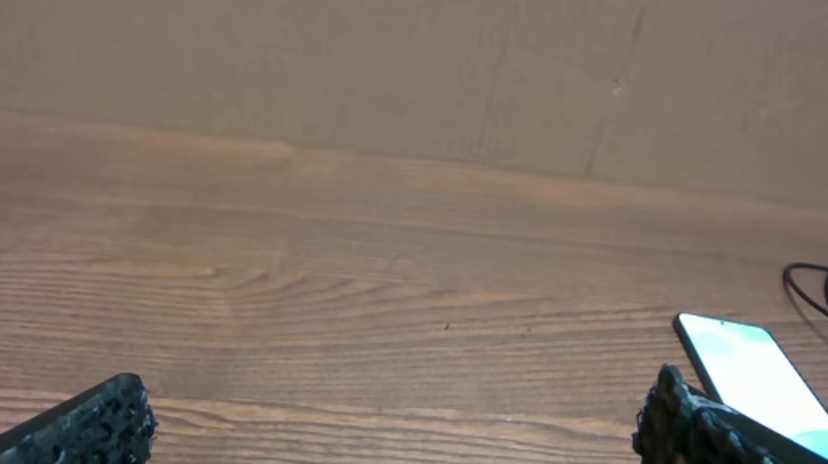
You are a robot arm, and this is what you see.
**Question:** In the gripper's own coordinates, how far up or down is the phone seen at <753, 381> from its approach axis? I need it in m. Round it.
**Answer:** Down by 0.19 meters

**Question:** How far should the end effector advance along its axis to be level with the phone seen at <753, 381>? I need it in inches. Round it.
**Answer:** 8 inches

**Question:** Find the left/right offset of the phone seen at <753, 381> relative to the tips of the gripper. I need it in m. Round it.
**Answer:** Right by 0.24 meters

